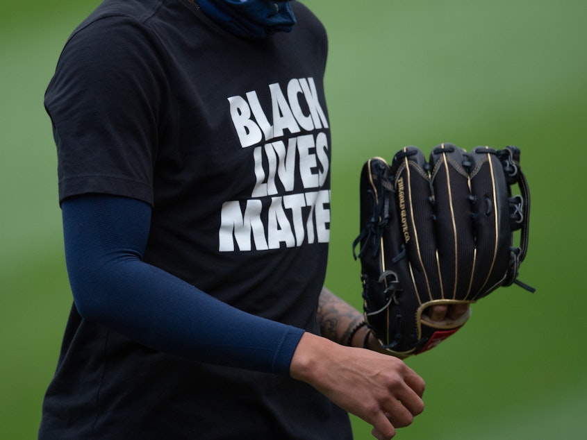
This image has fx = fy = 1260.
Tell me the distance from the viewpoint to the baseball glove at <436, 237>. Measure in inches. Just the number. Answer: 64.1
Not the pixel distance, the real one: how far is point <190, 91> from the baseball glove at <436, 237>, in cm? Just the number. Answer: 41.1
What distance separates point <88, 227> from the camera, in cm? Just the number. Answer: 131.4
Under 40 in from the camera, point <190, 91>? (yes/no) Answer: No
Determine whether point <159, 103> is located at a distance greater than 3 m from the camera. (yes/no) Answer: No
